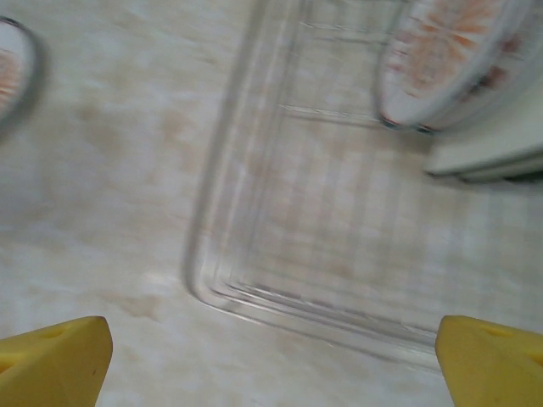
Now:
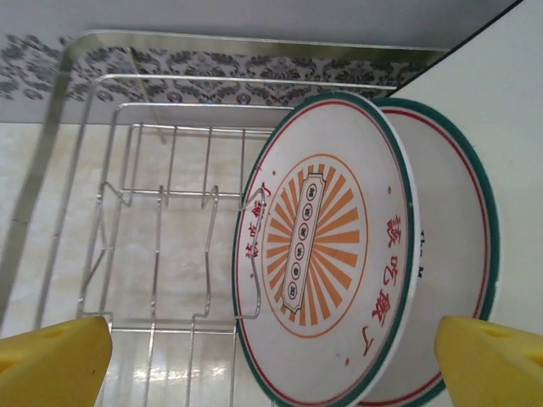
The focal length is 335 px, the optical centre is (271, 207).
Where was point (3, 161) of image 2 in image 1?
[220, 15]
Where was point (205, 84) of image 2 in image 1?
out of view
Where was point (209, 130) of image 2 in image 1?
out of view
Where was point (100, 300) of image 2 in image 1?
[277, 103]
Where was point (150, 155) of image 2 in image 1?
[320, 12]
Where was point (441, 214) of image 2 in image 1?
out of view
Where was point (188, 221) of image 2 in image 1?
[344, 57]
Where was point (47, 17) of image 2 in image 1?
out of view
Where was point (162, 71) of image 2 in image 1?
out of view
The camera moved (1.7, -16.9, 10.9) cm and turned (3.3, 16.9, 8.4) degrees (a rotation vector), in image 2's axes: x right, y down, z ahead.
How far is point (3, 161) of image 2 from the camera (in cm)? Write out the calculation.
In image 1: (220, 15)
Lens distortion: small
Without the rotation = (220, 15) rotated by (-3.3, -16.9, -8.4) degrees = (85, 39)
Parallax in y = 39 - 161 = -122 px
Pixels from centre = 39 - 207 = -168 px
Depth = (focal length * move down - pixels from centre * move ahead) / parallax = (335 * (-16.9) - (-168) * 10.9) / (-122) = (-5661.5 - (-1831.2)) / (-122) = -3830.3 / (-122) = 31.4 cm
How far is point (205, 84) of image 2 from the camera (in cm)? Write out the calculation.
In image 1: out of view, so can't triangulate
Depth by eye ≈ 27.1 cm
